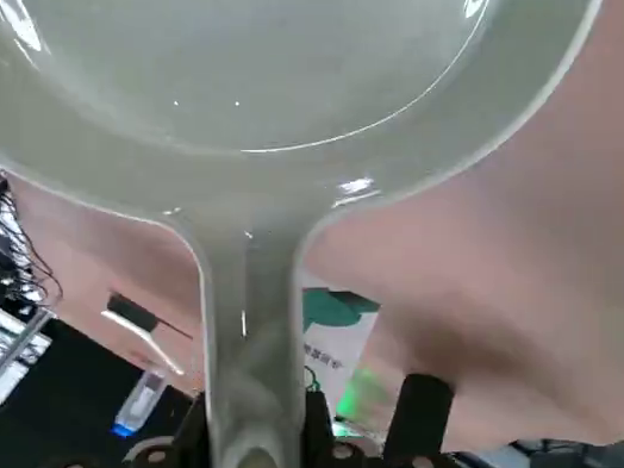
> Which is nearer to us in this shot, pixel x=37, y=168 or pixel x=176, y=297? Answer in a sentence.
The nearer to the camera, of pixel x=37, y=168 and pixel x=176, y=297, is pixel x=37, y=168.
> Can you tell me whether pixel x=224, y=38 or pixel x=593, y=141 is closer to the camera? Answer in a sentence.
Weighing pixel x=224, y=38 against pixel x=593, y=141 for camera distance, the nearer is pixel x=224, y=38.
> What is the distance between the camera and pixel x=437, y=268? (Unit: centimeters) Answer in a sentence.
Pixel x=437, y=268 lies at roughly 62.1 centimeters from the camera.
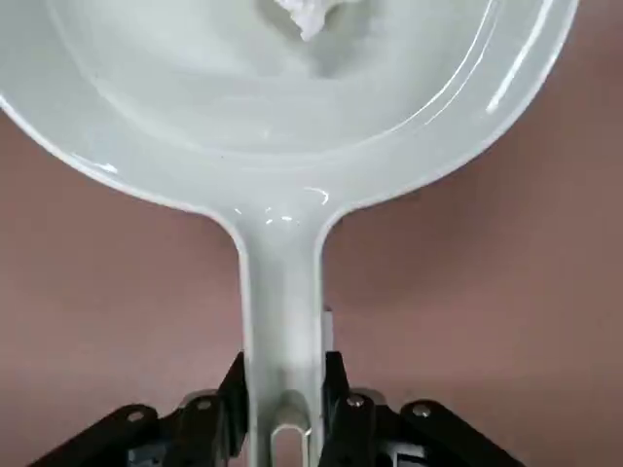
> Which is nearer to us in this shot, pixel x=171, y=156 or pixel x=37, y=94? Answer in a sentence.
The nearer to the camera, of pixel x=171, y=156 and pixel x=37, y=94, is pixel x=37, y=94.
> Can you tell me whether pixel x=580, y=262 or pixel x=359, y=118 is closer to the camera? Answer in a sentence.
Weighing pixel x=580, y=262 against pixel x=359, y=118 for camera distance, the nearer is pixel x=359, y=118.
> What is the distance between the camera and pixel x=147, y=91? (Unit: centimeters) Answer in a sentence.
Pixel x=147, y=91 lies at roughly 17.5 centimeters from the camera.
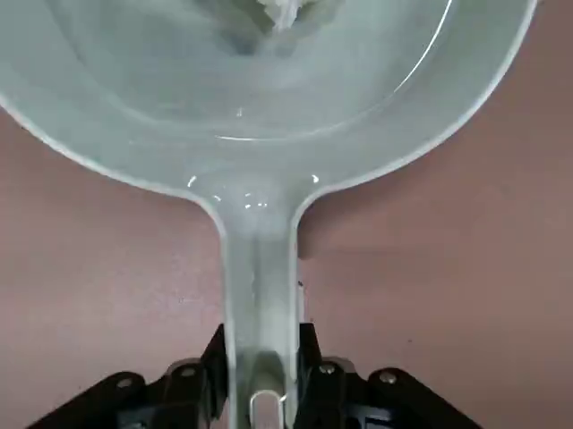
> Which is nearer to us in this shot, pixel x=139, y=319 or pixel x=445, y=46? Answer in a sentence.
The nearer to the camera, of pixel x=139, y=319 and pixel x=445, y=46, is pixel x=445, y=46.
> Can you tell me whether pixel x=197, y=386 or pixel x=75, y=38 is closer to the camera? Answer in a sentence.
Weighing pixel x=197, y=386 against pixel x=75, y=38 for camera distance, the nearer is pixel x=197, y=386.
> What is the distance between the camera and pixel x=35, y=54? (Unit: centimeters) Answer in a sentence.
Pixel x=35, y=54 lies at roughly 14.5 centimeters from the camera.
